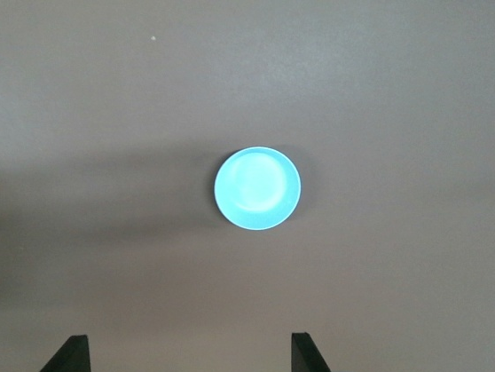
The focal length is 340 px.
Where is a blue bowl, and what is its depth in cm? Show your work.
Position in the image: (257, 181)
Edge pixels: (215, 188), (300, 188)
Size in pixels = 300 - 215 = 85 px
Actual size ≈ 12.3 cm
Depth = focal length · actual size / size in pixels = 340 · 12.3 / 85 = 49.2 cm
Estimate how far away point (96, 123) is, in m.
0.504
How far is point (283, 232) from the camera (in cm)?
54.3
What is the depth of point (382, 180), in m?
0.511
